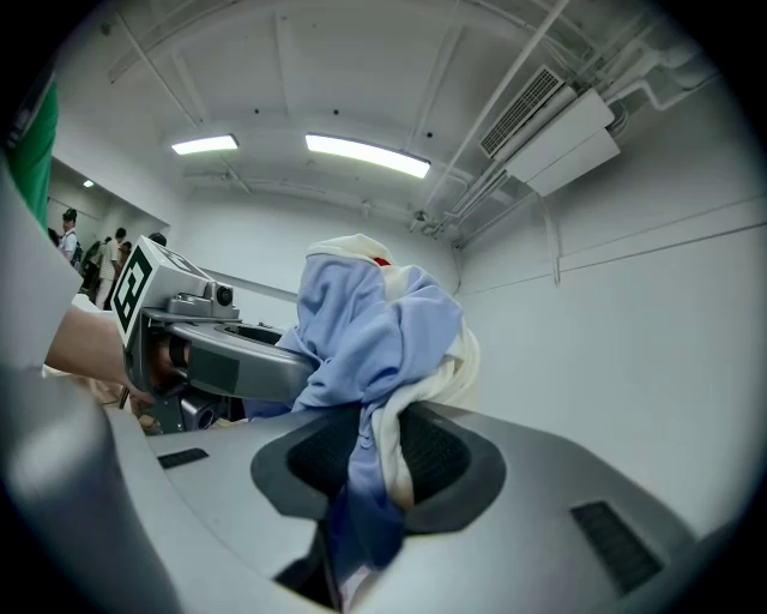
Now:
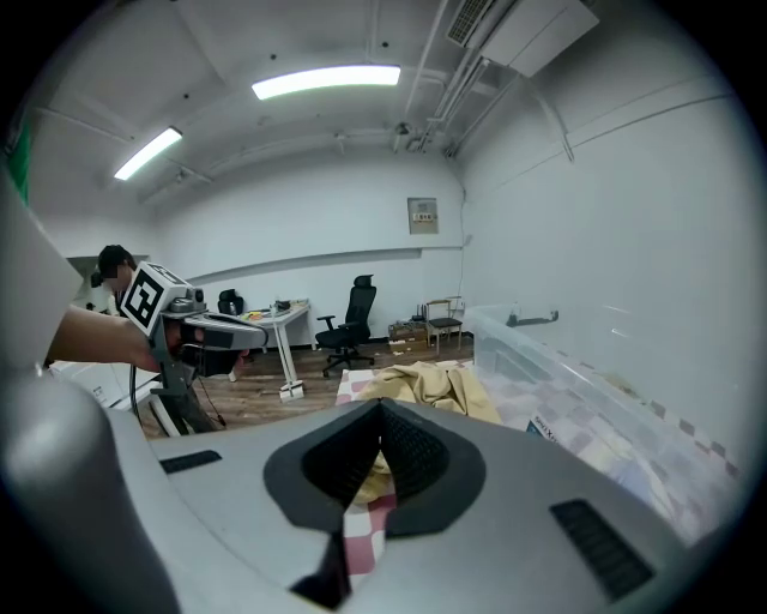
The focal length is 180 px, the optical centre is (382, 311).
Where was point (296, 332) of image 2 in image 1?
hidden
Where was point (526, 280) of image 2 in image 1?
[488, 382]
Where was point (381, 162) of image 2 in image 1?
[395, 236]
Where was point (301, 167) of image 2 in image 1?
[327, 216]
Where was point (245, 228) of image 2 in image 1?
[259, 247]
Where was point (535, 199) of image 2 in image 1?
[514, 311]
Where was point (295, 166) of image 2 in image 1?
[323, 213]
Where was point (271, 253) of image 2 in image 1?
[272, 279]
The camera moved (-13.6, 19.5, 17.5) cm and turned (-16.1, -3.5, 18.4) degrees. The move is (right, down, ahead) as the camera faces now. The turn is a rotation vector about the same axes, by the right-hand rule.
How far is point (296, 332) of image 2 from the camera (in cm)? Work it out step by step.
In image 1: hidden, so can't triangulate
Depth by eye ≈ 275.9 cm
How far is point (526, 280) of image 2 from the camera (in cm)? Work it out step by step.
In image 1: (488, 382)
Lens distortion: too large to triangulate
Depth by eye ≈ 157.4 cm
